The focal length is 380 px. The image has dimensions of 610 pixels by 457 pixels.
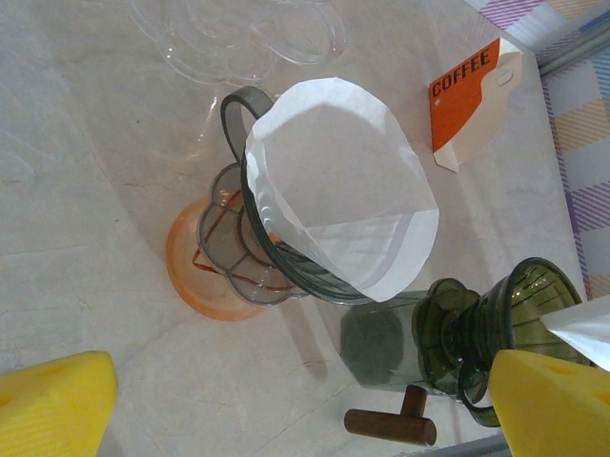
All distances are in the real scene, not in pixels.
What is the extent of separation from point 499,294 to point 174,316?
0.226 metres

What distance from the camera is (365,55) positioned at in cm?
48.3

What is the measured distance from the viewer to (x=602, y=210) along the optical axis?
0.716 metres

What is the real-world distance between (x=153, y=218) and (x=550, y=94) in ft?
3.002

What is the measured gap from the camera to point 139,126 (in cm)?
30.2

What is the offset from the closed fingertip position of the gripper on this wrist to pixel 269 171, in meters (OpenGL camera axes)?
(-0.013, 0.058, -0.054)

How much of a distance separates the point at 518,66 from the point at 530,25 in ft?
1.268

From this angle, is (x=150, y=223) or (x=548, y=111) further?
(x=548, y=111)

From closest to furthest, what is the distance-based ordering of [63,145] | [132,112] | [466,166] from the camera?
[63,145]
[132,112]
[466,166]

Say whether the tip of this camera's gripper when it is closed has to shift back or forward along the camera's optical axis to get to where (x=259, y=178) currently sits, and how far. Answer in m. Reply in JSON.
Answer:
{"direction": "forward", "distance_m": 0.053}

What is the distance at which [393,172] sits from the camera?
7.87 inches

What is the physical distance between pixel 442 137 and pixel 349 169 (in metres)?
0.351

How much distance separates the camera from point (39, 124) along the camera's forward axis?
264 millimetres

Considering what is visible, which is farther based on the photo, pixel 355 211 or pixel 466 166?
pixel 466 166

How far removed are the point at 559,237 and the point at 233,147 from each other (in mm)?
680

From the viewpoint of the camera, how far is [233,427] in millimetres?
286

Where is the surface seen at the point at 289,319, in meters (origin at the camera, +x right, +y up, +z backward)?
(-0.009, -0.080, -0.333)

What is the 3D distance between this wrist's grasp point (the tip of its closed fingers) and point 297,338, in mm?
249

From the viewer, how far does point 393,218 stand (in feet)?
0.669

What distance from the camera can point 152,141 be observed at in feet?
1.002

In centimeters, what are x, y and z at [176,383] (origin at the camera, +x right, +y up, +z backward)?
(-9.0, -11.2, -27.2)

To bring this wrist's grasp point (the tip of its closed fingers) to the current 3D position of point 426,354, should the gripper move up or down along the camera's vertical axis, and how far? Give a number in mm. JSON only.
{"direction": "down", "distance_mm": 57}

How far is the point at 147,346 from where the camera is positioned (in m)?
0.267

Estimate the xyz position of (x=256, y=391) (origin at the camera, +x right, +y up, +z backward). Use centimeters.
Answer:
(-3.4, -13.1, -30.2)

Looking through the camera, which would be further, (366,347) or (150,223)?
(366,347)

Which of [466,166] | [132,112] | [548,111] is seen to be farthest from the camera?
[548,111]

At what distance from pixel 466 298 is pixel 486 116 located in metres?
0.278
